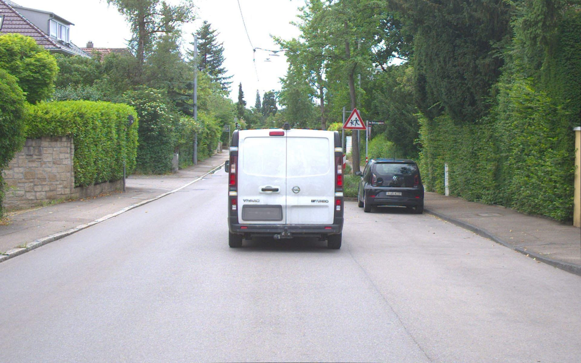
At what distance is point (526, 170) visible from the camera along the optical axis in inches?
984

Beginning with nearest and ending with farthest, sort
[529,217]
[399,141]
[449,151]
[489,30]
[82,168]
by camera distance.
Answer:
[529,217] → [489,30] → [82,168] → [449,151] → [399,141]

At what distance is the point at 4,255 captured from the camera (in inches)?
611

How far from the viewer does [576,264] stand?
48.0 ft

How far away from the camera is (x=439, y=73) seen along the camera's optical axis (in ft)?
106

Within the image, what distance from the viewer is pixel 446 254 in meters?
16.3

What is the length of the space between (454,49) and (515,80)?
3872mm

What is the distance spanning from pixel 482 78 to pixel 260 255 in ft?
48.4

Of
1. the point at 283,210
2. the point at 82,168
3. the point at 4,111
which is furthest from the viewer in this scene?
the point at 82,168

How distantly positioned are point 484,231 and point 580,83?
350 centimetres

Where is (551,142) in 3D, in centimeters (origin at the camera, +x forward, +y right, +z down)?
(2260, 573, -78)

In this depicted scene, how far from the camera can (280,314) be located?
979 cm

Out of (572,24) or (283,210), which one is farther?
(572,24)

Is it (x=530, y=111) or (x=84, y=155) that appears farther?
(x=84, y=155)

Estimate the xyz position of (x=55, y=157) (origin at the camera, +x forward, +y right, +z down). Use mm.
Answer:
(29736, -6678, -577)

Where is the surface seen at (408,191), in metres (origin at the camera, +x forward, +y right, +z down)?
(27.82, 3.20, 0.35)

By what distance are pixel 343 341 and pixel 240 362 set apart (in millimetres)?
1159

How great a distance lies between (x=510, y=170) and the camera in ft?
89.4

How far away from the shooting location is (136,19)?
58.0 meters

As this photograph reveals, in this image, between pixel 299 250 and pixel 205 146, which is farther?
pixel 205 146

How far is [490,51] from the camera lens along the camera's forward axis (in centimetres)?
2869

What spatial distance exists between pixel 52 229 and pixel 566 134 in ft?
35.0

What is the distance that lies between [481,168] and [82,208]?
11822mm
